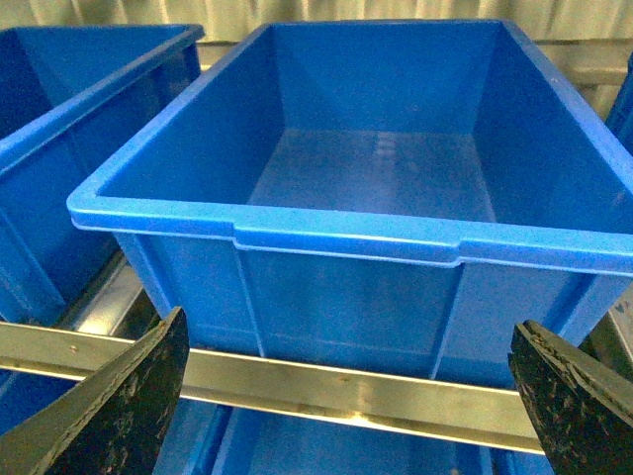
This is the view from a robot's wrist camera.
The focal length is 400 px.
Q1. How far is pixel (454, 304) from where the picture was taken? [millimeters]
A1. 232 millimetres.

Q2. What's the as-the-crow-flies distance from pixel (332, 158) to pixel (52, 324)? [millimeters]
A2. 416 millimetres.

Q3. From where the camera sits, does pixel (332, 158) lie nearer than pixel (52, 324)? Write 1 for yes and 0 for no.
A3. 0

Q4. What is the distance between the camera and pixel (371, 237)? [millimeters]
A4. 192 millimetres.

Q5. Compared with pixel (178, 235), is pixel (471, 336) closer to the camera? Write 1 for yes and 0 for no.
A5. 0

